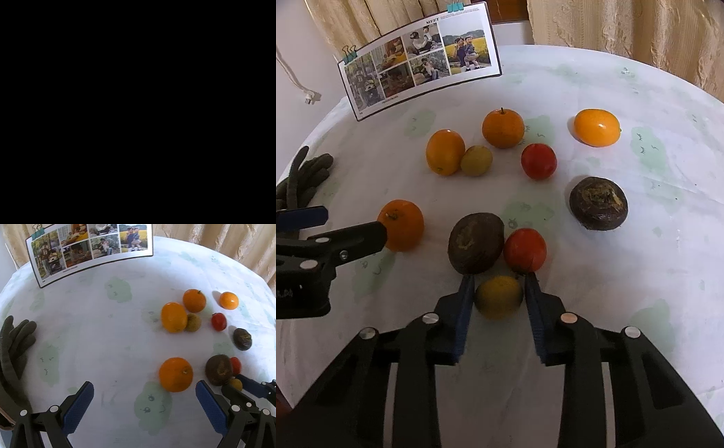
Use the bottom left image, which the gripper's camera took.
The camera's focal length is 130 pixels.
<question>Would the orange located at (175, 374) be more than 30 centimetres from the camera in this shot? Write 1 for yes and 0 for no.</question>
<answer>0</answer>
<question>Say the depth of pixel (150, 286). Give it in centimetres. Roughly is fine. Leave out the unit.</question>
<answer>22</answer>
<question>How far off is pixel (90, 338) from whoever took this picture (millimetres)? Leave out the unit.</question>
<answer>167</answer>
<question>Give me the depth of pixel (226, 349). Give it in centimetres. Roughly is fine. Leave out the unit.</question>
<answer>16</answer>
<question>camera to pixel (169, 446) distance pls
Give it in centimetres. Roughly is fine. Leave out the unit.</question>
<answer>10</answer>
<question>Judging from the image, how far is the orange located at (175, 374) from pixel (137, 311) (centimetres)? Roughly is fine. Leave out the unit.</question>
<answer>11</answer>
